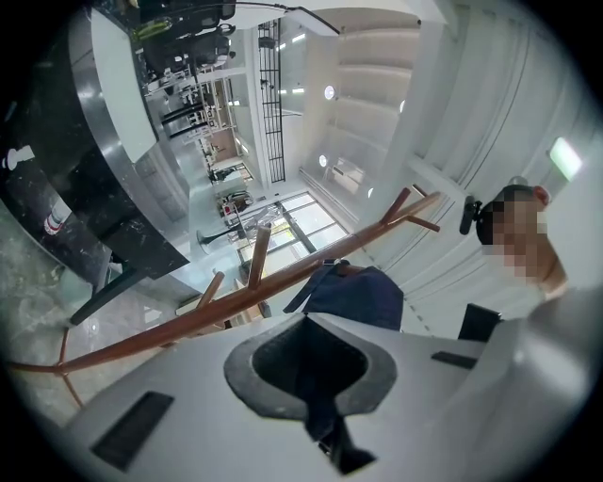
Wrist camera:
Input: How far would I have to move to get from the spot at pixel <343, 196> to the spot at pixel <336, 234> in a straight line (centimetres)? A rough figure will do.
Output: around 155 cm
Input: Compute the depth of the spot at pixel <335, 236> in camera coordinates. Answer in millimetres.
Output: around 5119 mm
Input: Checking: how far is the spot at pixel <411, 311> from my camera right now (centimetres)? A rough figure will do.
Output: around 216 cm
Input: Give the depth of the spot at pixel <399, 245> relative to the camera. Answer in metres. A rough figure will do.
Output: around 1.99 m
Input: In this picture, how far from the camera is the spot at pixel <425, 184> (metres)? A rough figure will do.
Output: around 1.26 m
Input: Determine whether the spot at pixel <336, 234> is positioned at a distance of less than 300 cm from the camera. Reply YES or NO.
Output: NO
